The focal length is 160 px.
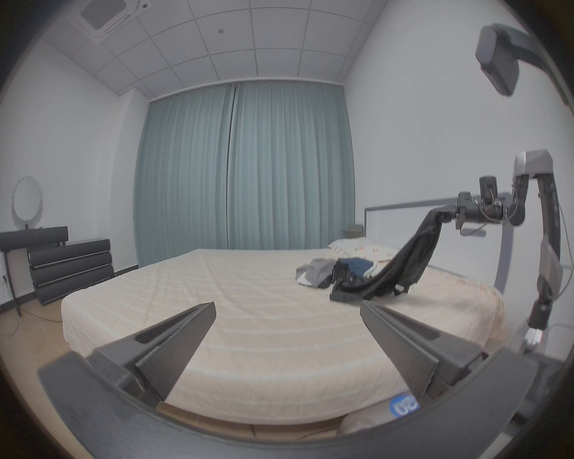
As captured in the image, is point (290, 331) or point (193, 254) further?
point (193, 254)

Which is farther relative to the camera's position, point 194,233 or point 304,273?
point 194,233

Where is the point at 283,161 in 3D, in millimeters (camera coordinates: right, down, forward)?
(-31, -876, 1900)

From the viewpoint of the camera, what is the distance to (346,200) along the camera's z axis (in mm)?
2005

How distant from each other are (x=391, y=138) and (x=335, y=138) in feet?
3.133

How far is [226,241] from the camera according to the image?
191.5 centimetres

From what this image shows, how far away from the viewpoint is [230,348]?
33.2 centimetres

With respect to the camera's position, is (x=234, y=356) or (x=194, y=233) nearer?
(x=234, y=356)

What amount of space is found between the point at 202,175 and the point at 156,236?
44.87 inches

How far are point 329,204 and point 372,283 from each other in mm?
1579

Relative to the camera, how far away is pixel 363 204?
177.0 centimetres

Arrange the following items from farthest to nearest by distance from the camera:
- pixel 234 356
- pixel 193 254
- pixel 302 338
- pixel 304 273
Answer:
pixel 193 254 > pixel 304 273 > pixel 302 338 > pixel 234 356

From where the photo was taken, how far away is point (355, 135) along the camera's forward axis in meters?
1.801

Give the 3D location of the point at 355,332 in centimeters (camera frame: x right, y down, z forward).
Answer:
(20.5, 30.6, 38.6)

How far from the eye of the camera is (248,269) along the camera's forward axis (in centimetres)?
98.6

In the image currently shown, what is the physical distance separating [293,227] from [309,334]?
5.237 ft

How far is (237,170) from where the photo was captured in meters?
1.869

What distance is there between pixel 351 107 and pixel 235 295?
260.4cm

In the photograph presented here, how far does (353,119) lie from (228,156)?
178.6 centimetres

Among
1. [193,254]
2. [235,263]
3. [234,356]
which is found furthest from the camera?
[193,254]

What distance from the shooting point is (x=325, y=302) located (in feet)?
1.891

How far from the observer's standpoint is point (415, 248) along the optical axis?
0.431m

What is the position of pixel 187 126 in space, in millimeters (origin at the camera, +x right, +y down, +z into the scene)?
(-1447, -1504, 1780)
